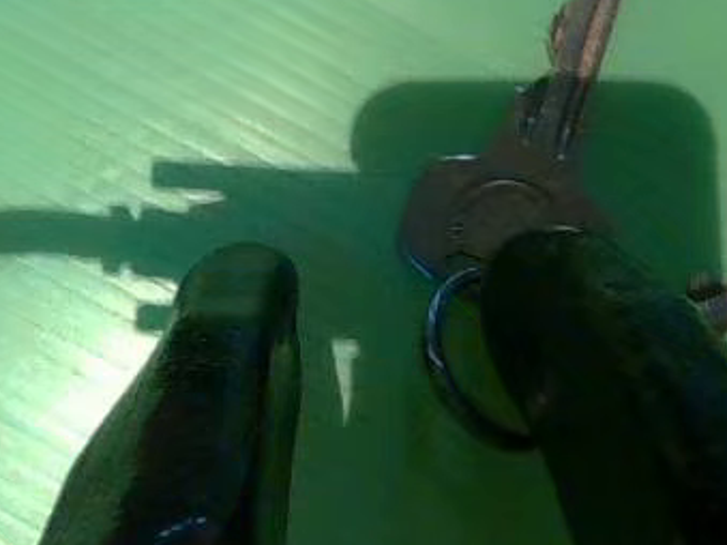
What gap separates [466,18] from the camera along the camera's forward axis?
113 millimetres

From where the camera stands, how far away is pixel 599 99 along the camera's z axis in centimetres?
11.4

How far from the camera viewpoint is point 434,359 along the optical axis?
10.9 cm

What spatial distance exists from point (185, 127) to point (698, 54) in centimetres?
6.9

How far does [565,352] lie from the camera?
92 mm

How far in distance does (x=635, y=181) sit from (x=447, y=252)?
0.086 feet

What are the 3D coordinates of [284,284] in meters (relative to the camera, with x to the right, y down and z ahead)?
(-0.010, 0.002, 0.107)

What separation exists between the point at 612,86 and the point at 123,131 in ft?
0.213

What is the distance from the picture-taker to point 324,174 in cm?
11.2

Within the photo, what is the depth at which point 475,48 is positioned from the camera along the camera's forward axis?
0.372 ft

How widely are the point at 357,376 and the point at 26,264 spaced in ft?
0.146

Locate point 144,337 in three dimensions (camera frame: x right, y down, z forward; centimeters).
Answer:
(-2.8, 0.8, 11.0)

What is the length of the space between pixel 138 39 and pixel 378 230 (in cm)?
4.0

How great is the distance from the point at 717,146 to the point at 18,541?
0.103 m

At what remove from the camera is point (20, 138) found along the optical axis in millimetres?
110

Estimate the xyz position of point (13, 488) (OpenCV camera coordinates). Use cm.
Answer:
(-4.4, 2.7, 10.8)

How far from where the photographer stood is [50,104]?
11.0cm

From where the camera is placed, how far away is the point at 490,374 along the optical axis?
108 mm
